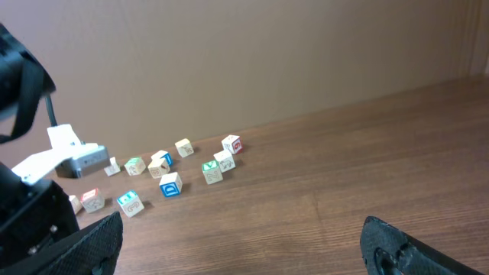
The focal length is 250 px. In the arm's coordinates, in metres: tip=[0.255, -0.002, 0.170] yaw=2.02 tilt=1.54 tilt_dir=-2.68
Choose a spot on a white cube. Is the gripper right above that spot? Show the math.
White cube: pixel (130, 202)
Spot straight below the gripper: below the image
Gap right in the image ≈ -0.239 m
Gap up in the image ≈ 0.257 m
Image right, in the arm's axes = (cos(yaw), sin(yaw)) = (cos(2.02), sin(2.02)) = (-0.434, 0.901)
Image up, in the arm's axes = (-sin(yaw), cos(yaw)) = (-0.901, -0.434)
Move = gap right · image right + gap up · image up = -0.239 · (-0.434, 0.901) + 0.257 · (-0.901, -0.434) = (-0.128, -0.327) m
Goal = tip + move = (0.255, -0.002) + (-0.128, -0.327) = (0.127, -0.329) m
Distance to move = √((-0.128)² + (-0.327)²) = 0.351 m
Lined up (within 0.02 m)? 0.351 ≥ 0.02, so no
